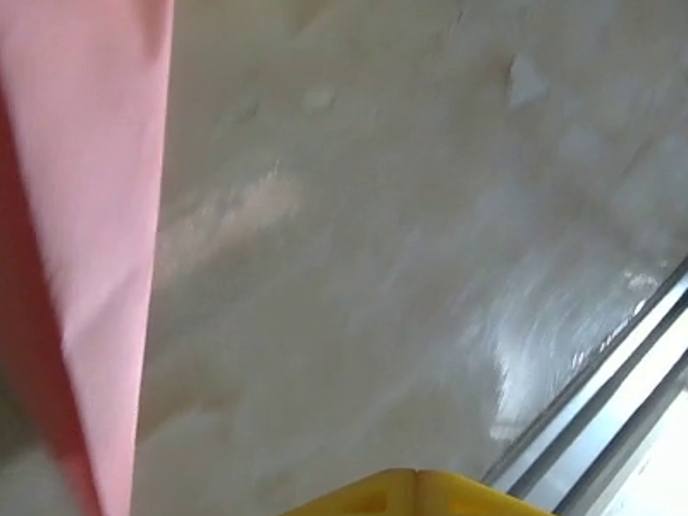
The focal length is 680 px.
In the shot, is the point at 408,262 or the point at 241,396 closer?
the point at 241,396

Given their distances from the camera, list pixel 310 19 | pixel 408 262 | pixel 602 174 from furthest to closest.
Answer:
1. pixel 602 174
2. pixel 408 262
3. pixel 310 19

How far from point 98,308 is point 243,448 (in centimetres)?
4.3

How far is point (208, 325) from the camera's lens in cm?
12.4

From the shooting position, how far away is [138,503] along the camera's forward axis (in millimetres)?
123

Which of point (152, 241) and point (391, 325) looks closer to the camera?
point (152, 241)

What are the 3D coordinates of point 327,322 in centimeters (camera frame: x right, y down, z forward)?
(-0.3, 1.3, 14.1)

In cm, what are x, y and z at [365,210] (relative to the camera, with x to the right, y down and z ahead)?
(0.5, -1.0, 14.1)

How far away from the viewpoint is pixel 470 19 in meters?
0.15

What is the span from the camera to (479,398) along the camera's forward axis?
183mm

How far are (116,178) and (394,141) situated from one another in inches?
2.30

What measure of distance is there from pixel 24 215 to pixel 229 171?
0.03 m

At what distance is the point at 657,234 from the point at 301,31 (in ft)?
0.54

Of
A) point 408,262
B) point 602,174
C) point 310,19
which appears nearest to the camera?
point 310,19

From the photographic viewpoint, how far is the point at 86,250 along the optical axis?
4.20 inches

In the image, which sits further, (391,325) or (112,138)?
(391,325)

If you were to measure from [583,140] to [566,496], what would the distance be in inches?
4.97

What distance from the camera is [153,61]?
4.18 inches

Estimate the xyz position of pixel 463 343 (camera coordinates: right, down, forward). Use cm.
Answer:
(3.1, 2.2, 17.3)

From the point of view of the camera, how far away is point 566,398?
0.22 metres

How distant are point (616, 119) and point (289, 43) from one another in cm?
11.9

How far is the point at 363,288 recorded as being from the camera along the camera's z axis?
146mm

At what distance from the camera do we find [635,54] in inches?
7.64
